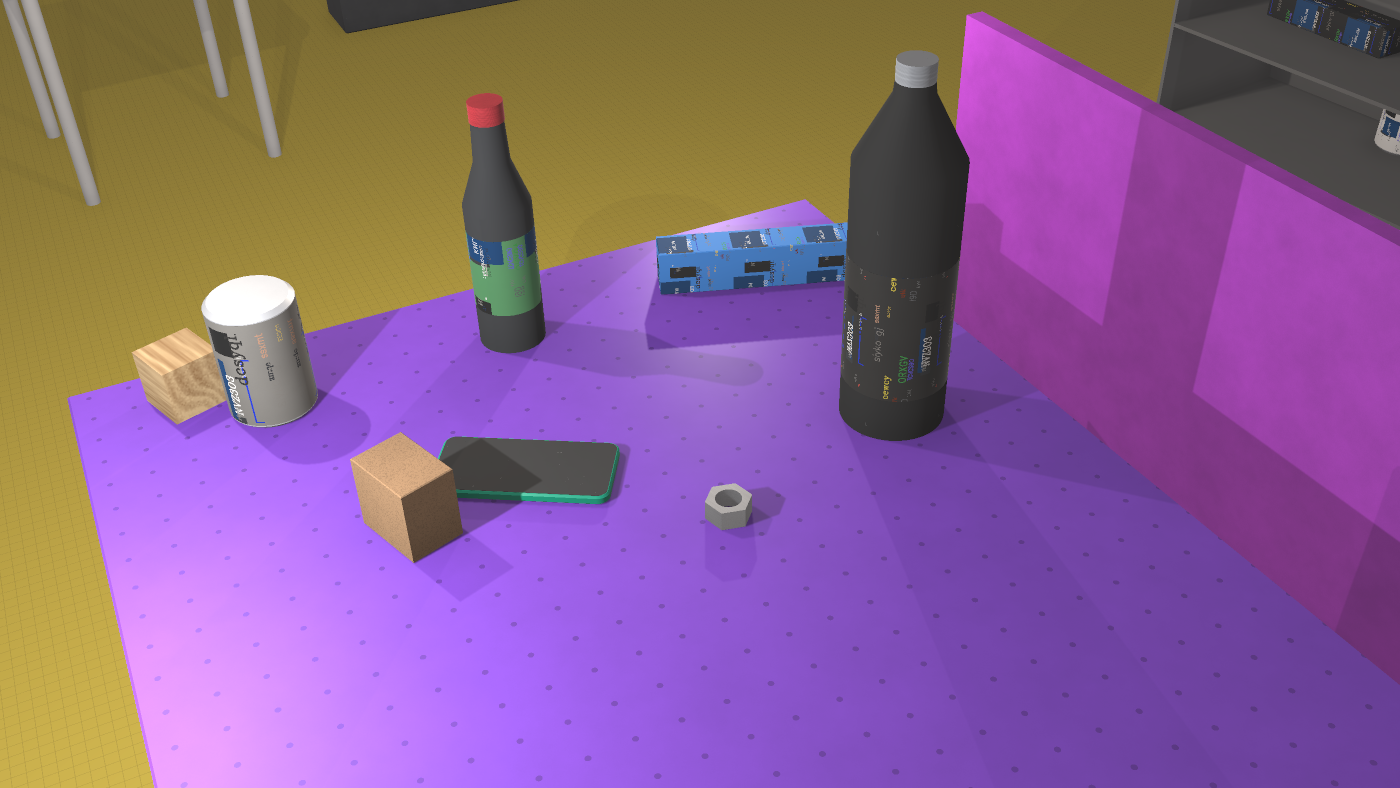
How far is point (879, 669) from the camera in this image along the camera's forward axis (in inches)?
36.28

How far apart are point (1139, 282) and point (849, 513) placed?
0.46m

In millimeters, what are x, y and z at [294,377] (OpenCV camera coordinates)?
(-337, -14, 1138)

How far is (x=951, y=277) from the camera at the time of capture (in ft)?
3.44

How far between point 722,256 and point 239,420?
458 millimetres

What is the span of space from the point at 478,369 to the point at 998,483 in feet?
1.52

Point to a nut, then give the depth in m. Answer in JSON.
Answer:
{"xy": [728, 514], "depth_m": 1.029}

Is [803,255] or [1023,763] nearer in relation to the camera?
[1023,763]

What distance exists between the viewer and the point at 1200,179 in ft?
3.96

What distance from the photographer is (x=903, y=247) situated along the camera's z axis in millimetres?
1014

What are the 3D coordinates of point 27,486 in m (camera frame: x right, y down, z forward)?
(-1.012, 0.139, 2.060)

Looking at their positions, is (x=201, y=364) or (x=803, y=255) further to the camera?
(x=803, y=255)

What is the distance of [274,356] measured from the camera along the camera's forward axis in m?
1.11

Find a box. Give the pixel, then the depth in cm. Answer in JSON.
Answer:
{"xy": [407, 496], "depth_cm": 98.1}

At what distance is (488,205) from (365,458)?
25.8cm

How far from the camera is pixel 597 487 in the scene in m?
1.07

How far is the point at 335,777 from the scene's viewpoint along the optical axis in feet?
2.82

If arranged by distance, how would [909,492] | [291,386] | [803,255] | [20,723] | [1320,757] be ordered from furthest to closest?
[20,723] > [803,255] > [291,386] > [909,492] > [1320,757]

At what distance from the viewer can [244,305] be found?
43.48 inches
